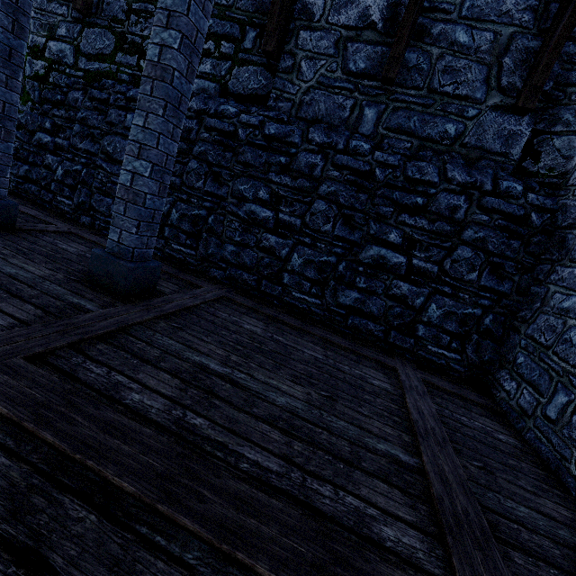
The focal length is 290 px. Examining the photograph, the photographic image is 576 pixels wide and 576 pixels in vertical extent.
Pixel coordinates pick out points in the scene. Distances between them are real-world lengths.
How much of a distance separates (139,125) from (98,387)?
8.43 ft

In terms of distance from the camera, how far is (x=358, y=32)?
14.8 feet

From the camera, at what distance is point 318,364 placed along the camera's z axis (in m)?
3.18

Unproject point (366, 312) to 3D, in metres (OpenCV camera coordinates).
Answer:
(1.23, 0.39, 4.48)

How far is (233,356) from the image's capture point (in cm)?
273

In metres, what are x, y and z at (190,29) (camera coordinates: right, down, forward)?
(-0.94, -2.50, 2.78)

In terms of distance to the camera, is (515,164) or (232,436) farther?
(515,164)

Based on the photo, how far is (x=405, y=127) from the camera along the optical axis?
452 centimetres

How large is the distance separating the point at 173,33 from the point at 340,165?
263 cm

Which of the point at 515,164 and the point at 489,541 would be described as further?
the point at 515,164

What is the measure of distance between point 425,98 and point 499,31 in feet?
3.97

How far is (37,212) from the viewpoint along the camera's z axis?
17.7 ft

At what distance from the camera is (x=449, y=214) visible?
420 centimetres

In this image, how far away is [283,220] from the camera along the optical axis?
4.73 metres

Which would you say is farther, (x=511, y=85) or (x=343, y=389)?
(x=511, y=85)

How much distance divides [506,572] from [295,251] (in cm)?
394

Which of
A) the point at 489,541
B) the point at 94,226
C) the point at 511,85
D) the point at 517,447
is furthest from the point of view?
the point at 94,226

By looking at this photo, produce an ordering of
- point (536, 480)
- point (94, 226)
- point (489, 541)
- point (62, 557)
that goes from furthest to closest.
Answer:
point (94, 226) > point (536, 480) > point (489, 541) > point (62, 557)

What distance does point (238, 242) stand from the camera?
4.96 metres

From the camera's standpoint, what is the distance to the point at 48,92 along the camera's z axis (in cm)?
629

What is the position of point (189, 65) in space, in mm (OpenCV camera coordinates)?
(-1005, -2270, 2936)

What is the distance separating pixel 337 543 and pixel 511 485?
5.93ft

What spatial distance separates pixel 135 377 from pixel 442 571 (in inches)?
80.8
